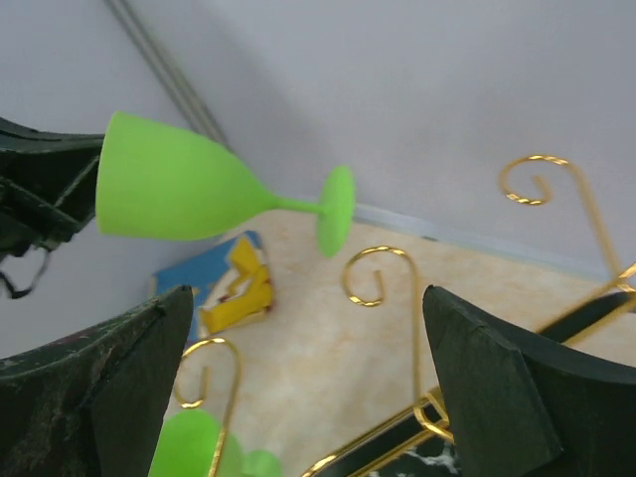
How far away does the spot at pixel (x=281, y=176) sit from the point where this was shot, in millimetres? ~822 mm.
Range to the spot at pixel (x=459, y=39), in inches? ~15.8 in.
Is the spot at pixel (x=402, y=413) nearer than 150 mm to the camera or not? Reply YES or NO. NO.
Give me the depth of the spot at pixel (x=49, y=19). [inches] ~22.1 in.
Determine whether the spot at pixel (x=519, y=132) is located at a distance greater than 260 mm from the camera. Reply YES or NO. YES.
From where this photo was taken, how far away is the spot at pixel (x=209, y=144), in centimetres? ~27.3 cm.
